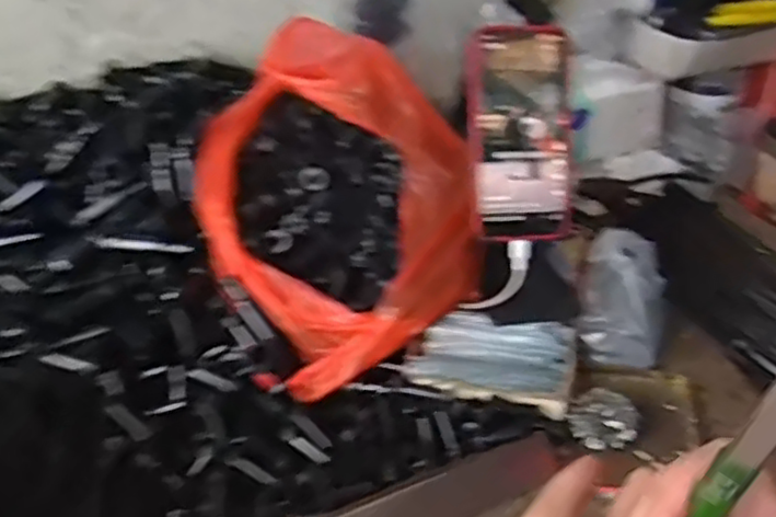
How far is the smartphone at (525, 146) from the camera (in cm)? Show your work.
Edges: (515, 25), (522, 240)
Actual span across the view ≈ 16.8 cm
Span in the image = √((522 − 515)² + (240 − 25)²) = 215 px
Focal length ≈ 750 px
Distance = focal length × actual span / span in the image = 750 × 16.8 / 215 = 58.6 cm
